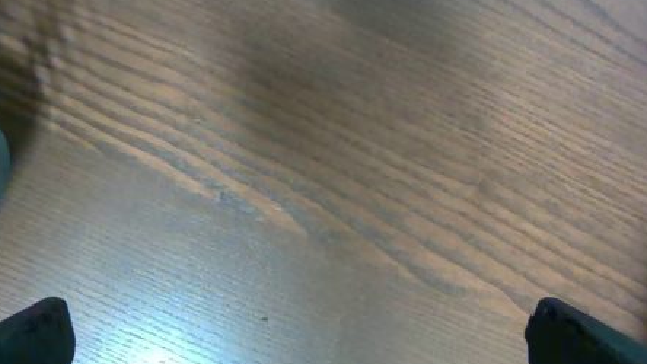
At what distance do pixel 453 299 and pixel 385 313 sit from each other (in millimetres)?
45

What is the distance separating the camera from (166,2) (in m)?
0.296

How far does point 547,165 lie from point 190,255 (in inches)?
9.46

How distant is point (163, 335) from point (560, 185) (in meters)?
0.271

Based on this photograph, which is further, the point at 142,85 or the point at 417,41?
the point at 417,41

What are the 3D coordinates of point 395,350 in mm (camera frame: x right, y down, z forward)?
(44, 103, 297)

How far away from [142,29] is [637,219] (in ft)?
1.155

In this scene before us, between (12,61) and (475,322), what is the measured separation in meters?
0.332

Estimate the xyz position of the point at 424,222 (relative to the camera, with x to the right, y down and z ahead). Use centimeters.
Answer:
(6.4, 2.5, 30.8)

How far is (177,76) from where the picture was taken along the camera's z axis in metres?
0.293

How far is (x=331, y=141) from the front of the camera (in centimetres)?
30.4

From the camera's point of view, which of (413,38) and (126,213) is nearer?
(126,213)

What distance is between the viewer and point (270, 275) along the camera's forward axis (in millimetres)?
290

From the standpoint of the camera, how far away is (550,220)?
0.321 m

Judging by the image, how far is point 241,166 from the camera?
0.963 feet

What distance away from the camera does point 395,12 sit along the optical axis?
31.9 centimetres

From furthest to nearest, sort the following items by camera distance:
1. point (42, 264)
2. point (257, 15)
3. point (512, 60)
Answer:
1. point (512, 60)
2. point (257, 15)
3. point (42, 264)

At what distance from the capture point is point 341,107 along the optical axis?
0.307 meters

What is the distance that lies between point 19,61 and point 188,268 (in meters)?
0.166

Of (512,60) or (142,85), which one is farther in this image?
(512,60)

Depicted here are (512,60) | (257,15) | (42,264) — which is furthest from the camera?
(512,60)

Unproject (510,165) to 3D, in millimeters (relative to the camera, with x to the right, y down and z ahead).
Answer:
(124, -12, 321)

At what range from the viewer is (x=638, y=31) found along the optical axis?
1.134ft
